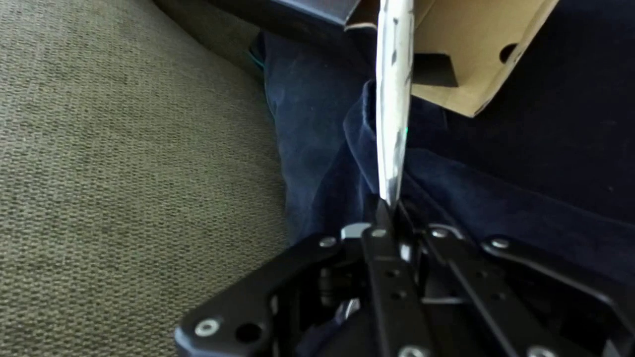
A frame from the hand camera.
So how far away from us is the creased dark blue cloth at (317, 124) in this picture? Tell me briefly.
About 0.268 metres from the camera.

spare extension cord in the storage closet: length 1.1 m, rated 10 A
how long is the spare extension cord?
1.1 m

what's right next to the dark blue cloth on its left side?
the coarse-woven upholstery

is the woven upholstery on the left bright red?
No, the upholstery is a grey-beige color.

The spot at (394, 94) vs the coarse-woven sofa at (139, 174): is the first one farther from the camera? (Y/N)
N

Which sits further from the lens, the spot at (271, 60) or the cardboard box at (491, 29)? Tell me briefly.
The more distant is the spot at (271, 60).

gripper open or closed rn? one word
closed

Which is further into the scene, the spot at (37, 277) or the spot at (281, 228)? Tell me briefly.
The spot at (281, 228) is the farther one.

